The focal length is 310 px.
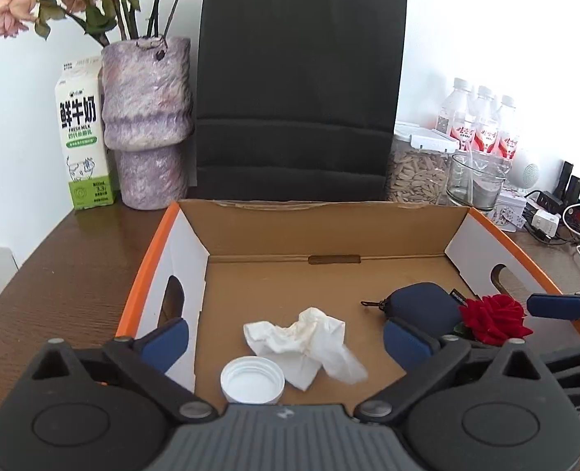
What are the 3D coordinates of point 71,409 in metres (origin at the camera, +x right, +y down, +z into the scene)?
(-0.048, 0.038, 0.047)

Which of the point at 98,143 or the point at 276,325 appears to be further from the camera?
the point at 98,143

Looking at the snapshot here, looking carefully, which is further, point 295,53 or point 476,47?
point 476,47

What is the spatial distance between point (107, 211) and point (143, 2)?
1.014 feet

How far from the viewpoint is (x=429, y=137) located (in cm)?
38.4

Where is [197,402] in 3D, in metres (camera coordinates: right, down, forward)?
(-0.021, 0.038, 0.060)

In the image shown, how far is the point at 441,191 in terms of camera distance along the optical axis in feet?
1.379

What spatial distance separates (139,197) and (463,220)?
0.431 metres

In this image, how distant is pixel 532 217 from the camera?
471mm

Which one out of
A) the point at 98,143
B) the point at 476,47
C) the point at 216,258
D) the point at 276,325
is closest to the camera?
the point at 276,325

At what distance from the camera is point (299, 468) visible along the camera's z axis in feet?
0.135

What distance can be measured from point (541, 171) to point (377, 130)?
1.695 feet

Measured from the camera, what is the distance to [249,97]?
349mm

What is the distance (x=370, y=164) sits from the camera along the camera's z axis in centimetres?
39.5

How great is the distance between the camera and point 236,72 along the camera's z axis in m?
0.332

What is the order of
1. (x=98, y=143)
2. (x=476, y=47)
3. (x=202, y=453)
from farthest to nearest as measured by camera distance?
(x=476, y=47) → (x=98, y=143) → (x=202, y=453)

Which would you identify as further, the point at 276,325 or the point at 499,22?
the point at 499,22

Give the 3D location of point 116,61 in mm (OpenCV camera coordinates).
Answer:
(-214, -218, 291)

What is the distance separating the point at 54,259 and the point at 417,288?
0.408m

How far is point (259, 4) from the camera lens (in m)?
0.293

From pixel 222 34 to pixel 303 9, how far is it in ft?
0.338

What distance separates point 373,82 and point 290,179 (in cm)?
16.8

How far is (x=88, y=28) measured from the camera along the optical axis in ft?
0.835
